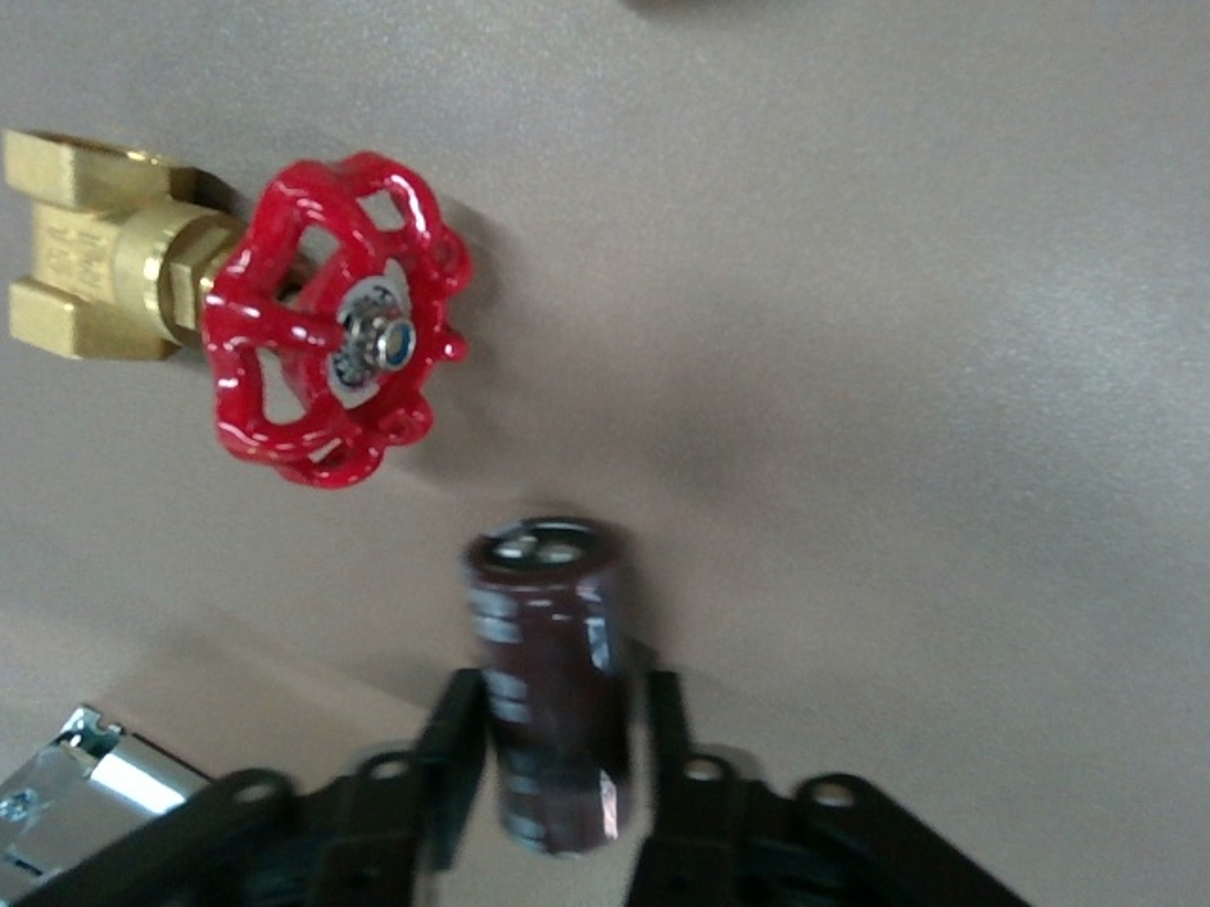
What distance is the capacitor from the camera at?
A) 6.9 cm
B) 12.9 cm
B) 12.9 cm
Tell me the actual length of the capacitor.
A) 23.5 cm
B) 6.6 cm
C) 3.5 cm
D) 12.4 cm
B) 6.6 cm
Can you tell whether the capacitor is broader than 5 cm?
A) No
B) Yes
A) No
